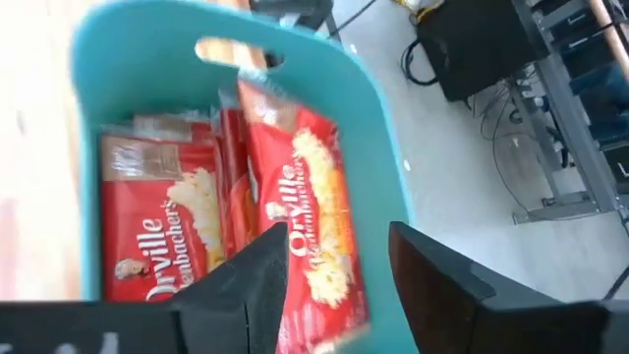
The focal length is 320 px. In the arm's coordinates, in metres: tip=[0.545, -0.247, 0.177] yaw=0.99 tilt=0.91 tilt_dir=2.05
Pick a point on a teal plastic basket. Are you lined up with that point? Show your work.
Teal plastic basket: pixel (383, 187)
Where the gripper would land, going straight down: (207, 275)
Offset right in the picture ≈ 0.090 m
Offset up in the picture ≈ 0.058 m
Picture right, in the arm's axes = (cos(yaw), sin(yaw)) = (cos(0.99), sin(0.99)) = (0.549, 0.836)
Picture up, in the arm's axes = (-sin(yaw), cos(yaw)) = (-0.836, 0.549)
Move = offset right × picture right + offset up × picture up = 0.090 × (0.549, 0.836) + 0.058 × (-0.836, 0.549) = (0.001, 0.107) m
New position = tip + move = (0.545, -0.247) + (0.001, 0.107) = (0.546, -0.140) m
Distance to move = √(0.001² + 0.107²) = 0.107 m
Lined up (within 0.02 m)? 0.107 ≥ 0.02, so no
